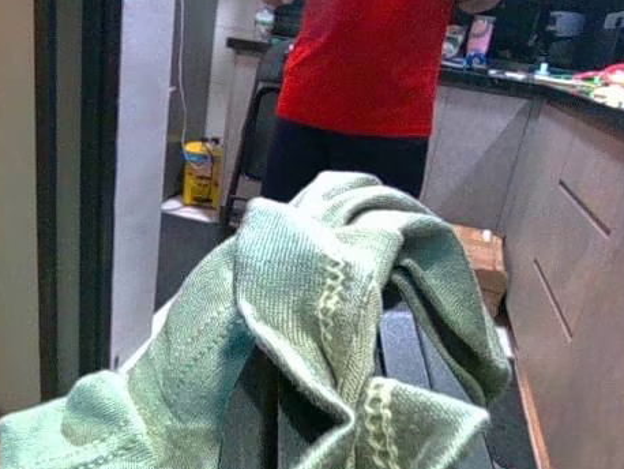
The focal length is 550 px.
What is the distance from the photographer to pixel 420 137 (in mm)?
1173

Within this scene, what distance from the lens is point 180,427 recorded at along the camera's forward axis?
0.291 feet

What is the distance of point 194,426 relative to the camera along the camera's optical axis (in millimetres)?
88

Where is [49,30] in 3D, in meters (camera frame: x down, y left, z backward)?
(-0.309, 0.398, -0.797)

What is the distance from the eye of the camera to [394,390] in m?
0.068

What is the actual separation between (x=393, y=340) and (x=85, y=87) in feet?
3.203

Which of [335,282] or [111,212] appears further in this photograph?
[111,212]

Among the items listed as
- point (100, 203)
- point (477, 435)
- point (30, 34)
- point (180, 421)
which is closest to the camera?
point (477, 435)

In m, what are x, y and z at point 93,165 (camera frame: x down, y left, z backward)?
(-0.126, 0.402, -0.982)

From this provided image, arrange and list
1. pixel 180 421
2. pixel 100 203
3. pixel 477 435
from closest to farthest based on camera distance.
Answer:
pixel 477 435, pixel 180 421, pixel 100 203

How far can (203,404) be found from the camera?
87 mm

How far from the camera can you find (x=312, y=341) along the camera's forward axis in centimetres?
7.3

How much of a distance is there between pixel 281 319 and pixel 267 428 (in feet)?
0.048

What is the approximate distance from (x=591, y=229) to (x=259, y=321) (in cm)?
135.1

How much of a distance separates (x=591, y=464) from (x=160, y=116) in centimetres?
106.0

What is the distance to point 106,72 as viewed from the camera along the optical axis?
3.084ft

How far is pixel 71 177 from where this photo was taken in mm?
977

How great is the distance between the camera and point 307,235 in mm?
79

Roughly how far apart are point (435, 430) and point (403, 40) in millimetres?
1125

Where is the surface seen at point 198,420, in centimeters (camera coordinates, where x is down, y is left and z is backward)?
(2.9, 1.8, -8.8)

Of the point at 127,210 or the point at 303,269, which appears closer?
the point at 303,269

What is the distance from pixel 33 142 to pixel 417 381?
94.2cm

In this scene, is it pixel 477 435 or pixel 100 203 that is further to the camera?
pixel 100 203
